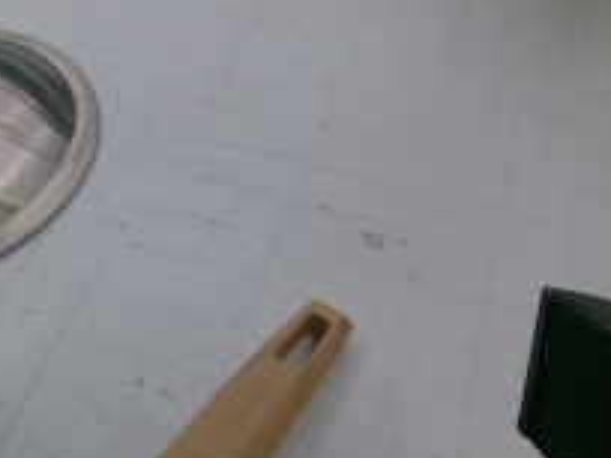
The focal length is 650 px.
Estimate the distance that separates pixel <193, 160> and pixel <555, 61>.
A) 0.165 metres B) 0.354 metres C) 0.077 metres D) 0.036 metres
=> A)
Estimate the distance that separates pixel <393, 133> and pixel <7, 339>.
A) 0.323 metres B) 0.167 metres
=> B)
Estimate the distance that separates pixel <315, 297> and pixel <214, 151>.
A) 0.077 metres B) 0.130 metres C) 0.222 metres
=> A)
